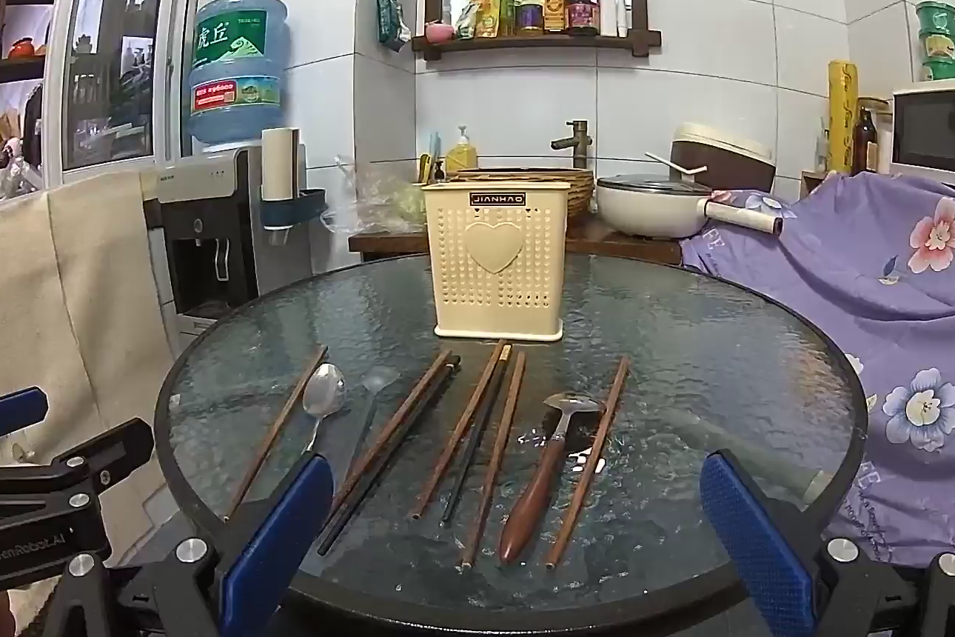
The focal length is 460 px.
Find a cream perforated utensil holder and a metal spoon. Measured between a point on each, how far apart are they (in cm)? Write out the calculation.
Cream perforated utensil holder: at (497, 258), depth ≈ 44.0 cm
Metal spoon: at (324, 392), depth ≈ 33.6 cm
Gap in the image plane ≈ 17.7 cm
Depth gap = 44.0 - 33.6 = 10.4 cm
Distance = sqrt(gap in the image plane^2 + depth gap^2) = sqrt(17.7^2 + 10.4^2) = 20.5 cm
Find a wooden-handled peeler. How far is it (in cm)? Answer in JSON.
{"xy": [537, 495], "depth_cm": 23.6}
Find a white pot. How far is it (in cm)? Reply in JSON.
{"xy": [648, 207], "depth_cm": 94.0}
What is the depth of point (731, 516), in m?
0.087
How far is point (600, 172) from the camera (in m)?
1.355
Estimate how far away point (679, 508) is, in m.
0.238
